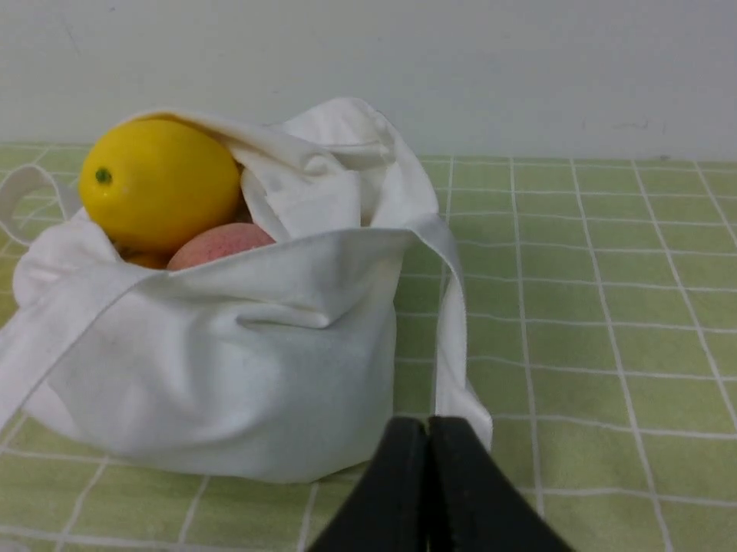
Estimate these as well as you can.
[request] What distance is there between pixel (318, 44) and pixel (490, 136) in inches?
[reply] 5.8 in.
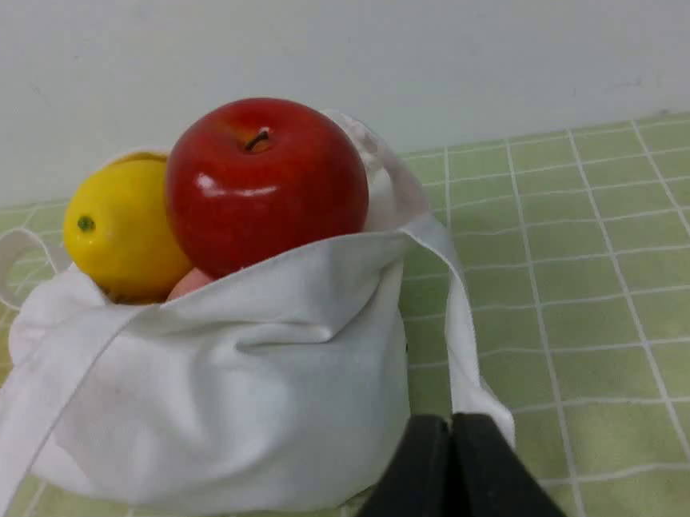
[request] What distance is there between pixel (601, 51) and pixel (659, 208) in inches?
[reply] 5.2 in.
